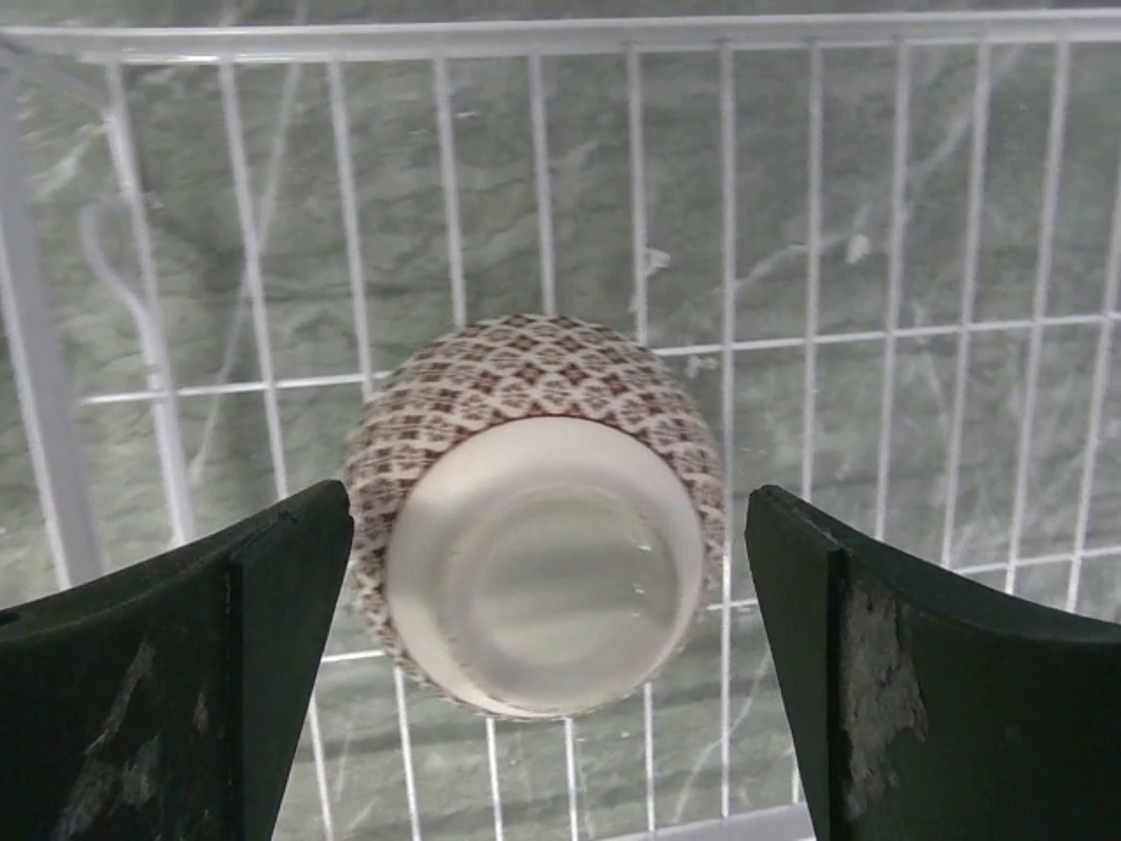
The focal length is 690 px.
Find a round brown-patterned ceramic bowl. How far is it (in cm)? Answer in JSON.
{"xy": [531, 473], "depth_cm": 14.2}
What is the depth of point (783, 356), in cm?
25.8
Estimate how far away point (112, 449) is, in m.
0.229
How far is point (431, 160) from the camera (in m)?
0.226
